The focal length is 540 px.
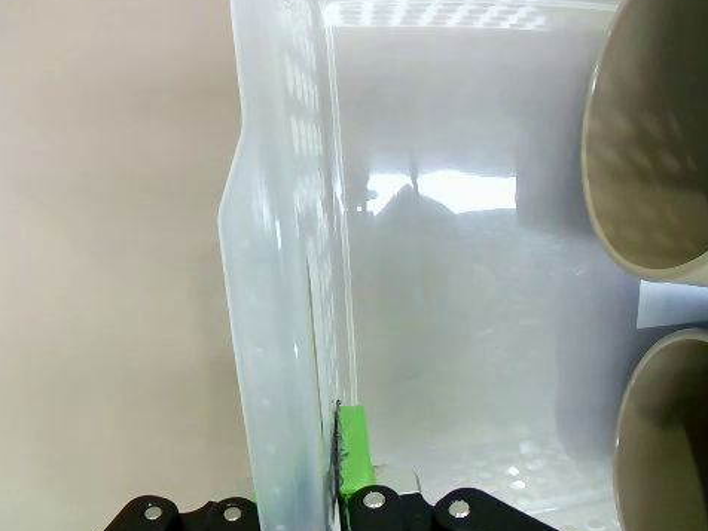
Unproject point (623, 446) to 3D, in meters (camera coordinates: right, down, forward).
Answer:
(0.096, 0.063, 0.166)

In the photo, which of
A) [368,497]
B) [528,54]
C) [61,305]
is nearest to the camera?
[368,497]

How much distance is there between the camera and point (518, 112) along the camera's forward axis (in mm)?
161

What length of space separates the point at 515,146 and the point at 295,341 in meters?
0.114

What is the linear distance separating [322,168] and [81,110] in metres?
0.089

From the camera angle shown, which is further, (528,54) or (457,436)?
(457,436)

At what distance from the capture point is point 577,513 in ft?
0.632

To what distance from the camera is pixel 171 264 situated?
18.0cm

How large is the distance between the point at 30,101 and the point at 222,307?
0.345 feet

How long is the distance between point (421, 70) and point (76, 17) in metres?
0.121

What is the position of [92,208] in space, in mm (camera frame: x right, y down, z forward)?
(-92, -20, 175)

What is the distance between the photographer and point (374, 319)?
0.183m

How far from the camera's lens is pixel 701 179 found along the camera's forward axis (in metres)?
0.148

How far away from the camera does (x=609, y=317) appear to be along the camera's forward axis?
0.604 feet

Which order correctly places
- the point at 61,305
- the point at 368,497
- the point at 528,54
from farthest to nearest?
the point at 61,305 > the point at 528,54 > the point at 368,497

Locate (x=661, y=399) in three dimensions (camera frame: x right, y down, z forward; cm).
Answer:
(11.1, 4.7, 16.8)

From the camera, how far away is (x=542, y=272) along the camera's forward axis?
18.0 centimetres

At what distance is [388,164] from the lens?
17.2 centimetres

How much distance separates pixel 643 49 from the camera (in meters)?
0.136

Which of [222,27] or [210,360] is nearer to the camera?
[222,27]

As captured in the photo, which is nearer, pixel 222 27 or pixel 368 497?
pixel 368 497

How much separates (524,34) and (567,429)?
0.144 metres

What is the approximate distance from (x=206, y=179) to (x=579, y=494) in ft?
0.613
